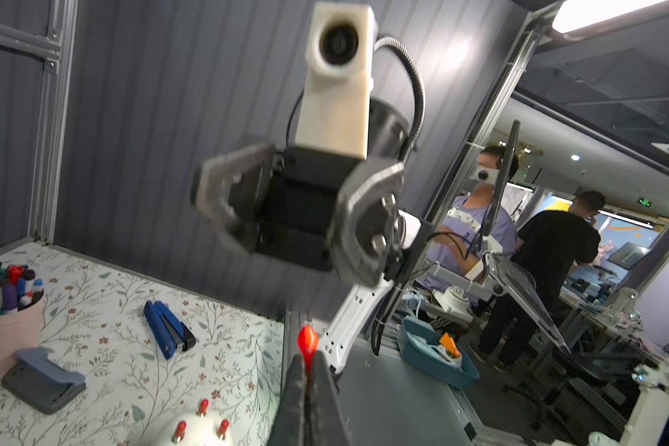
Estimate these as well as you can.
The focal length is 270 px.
In real life, the grey hole punch at <42, 381> is about 11.4 centimeters long.
In this image, the depth of the blue stapler at <168, 329> is roughly 60.6 centimeters.
distance from the grey hole punch at <42, 381> to the blue stapler at <168, 329> is roughly 20.8 centimeters
